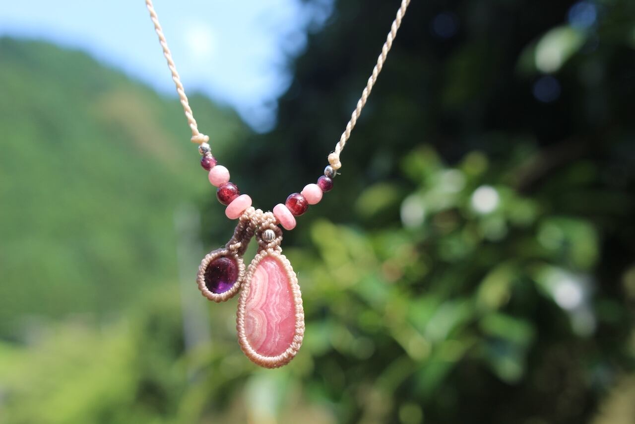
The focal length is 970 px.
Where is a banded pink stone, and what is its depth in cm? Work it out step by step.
Location: (270, 309)
Edges: (270, 255), (270, 356)
Apparent size = 356 − 255 = 101 px
True size ≈ 2.8 cm
Distance from the camera = focal length × true size ÷ apparent size = 970 × 2.8 ÷ 101 = 26.9 cm
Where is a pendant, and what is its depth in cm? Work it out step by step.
Location: (258, 291)
Edges: (240, 217), (281, 366)
Apparent size = √((281 − 240)² + (366 − 217)²) = 155 px
True size ≈ 4.3 cm
Distance from the camera = focal length × true size ÷ apparent size = 970 × 4.3 ÷ 155 = 26.9 cm
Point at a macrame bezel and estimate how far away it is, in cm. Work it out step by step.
Location: (298, 313)
Edges: (270, 367), (272, 248)
Apparent size = √((272 − 270)² + (367 − 248)²) = 119 px
True size ≈ 3.3 cm
Distance from the camera = focal length × true size ÷ apparent size = 970 × 3.3 ÷ 119 = 26.9 cm
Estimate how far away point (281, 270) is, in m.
0.274
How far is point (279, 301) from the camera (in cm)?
27.3
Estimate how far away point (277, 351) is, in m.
0.266
